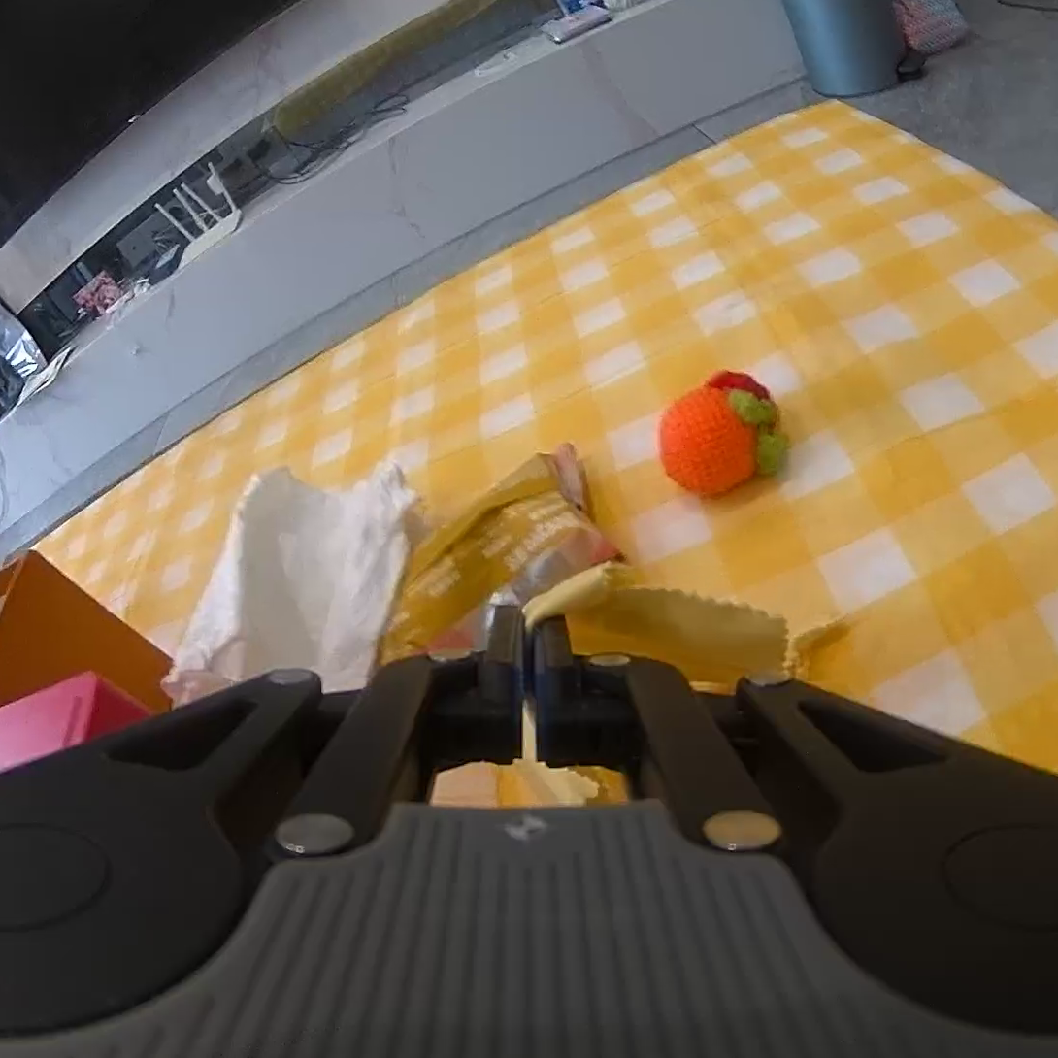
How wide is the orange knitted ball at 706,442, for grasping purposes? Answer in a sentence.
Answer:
The orange knitted ball at 706,442 is approximately 0.037 meters in width.
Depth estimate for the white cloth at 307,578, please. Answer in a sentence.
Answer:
The distance between the camera and the white cloth at 307,578 comes out to 0.293 meters.
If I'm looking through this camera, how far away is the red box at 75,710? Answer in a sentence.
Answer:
From the viewpoint of this photo, the red box at 75,710 is 0.191 meters away.
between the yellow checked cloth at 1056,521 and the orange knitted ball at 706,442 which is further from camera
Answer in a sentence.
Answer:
Of the yellow checked cloth at 1056,521 and the orange knitted ball at 706,442, the one sitting further away is the orange knitted ball.
